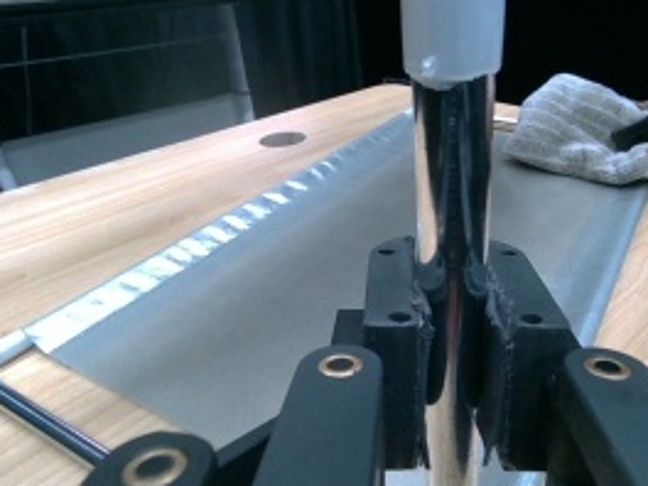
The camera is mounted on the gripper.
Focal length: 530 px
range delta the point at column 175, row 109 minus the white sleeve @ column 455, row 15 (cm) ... 174.1
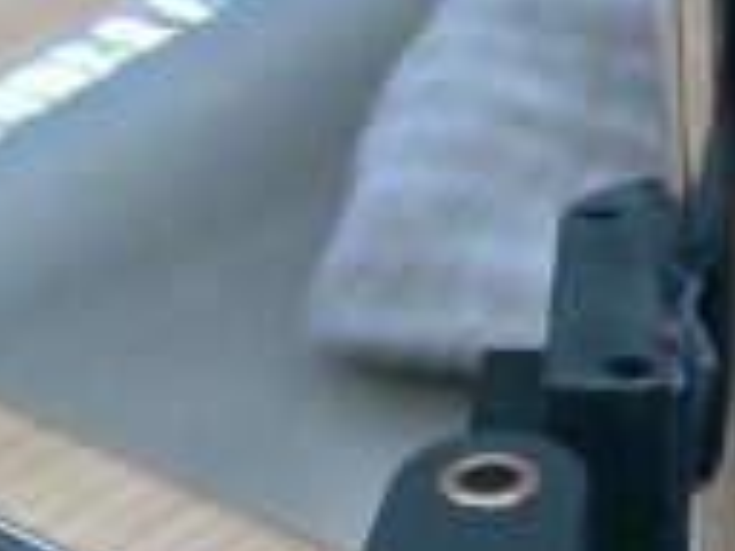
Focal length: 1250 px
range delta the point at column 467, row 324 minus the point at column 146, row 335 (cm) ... -3.5
